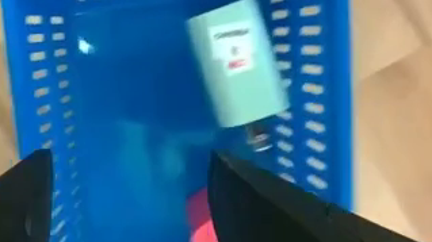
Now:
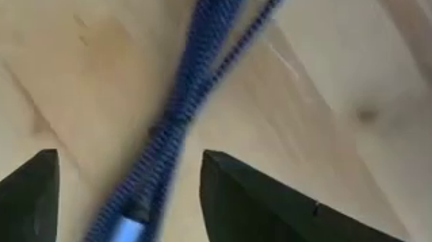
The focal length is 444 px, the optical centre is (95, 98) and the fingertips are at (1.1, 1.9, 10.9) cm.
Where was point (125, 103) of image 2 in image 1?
out of view
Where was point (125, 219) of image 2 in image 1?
out of view
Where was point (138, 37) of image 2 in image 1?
out of view
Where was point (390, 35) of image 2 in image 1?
out of view
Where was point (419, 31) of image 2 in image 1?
[2, 114]
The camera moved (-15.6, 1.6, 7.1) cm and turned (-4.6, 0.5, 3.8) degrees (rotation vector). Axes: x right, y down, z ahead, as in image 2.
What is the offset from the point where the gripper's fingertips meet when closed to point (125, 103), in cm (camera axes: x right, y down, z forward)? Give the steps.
Match in image 1: out of view, so can't triangulate
Estimated depth ≈ 16.3 cm
Right of the camera = (x − centre x) × depth / focal length = (125 − 95) × 16.3 / 444 = 1.1 cm
Down from the camera = (y − centre y) × depth / focal length = (103 − 98) × 16.3 / 444 = 0.2 cm
Offset = (right, down, depth) − fingertips = (1.1, 0.2, 16.3) − (1.1, 1.9, 10.9) = (0.0, -1.7, 5.4) cm
Between the fingers? no
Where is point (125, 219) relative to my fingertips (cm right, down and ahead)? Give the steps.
Match in image 1: out of view, so can't triangulate
Estimated depth ≈ 16.4 cm
Right of the camera = (x − centre x) × depth / focal length = (125 − 95) × 16.4 / 444 = 1.1 cm
Down from the camera = (y − centre y) × depth / focal length = (219 − 98) × 16.4 / 444 = 4.5 cm
Offset = (right, down, depth) − fingertips = (1.1, 4.5, 16.4) − (1.1, 1.9, 10.9) = (0.0, 2.6, 5.5) cm
Between the fingers? no
